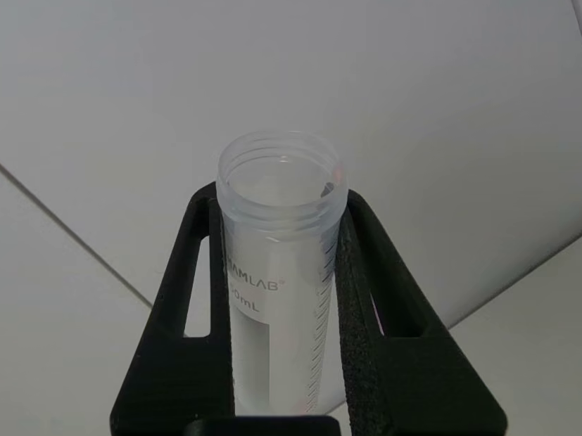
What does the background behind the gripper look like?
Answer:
It's a plain pale grey surface with a few dark seam lines running across it.
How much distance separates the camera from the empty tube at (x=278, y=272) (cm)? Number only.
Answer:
11.6
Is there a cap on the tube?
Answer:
No, the top of the tube is open.
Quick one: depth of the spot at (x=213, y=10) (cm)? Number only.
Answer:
28.0
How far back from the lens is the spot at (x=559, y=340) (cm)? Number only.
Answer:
39.8
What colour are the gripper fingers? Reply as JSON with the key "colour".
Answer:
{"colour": "black"}
